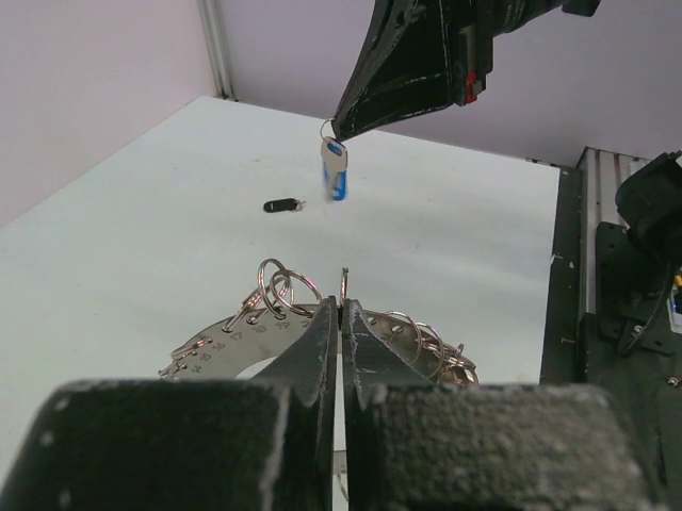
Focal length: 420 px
Where along the depth axis is the spot at (515, 110), counting from the camera, in inches? Just the number.
27.8
From where this photo was taken, how far away is the spot at (464, 161), in inches? Just the number.
26.7
What's the z-distance of the spot at (468, 34) from the camera, in inches? Just the number.
9.6
The spot at (226, 284) is how far from the camera, in inches? Just the number.
19.2
How far is the spot at (147, 31) from where the picture was taken, in inches? Just the number.
27.0
12 inches: is the spot at (303, 153) farther than that from the camera?
Yes
Any idea how far the spot at (303, 153) is from the spot at (226, 284), in inches? Just the number.
11.7
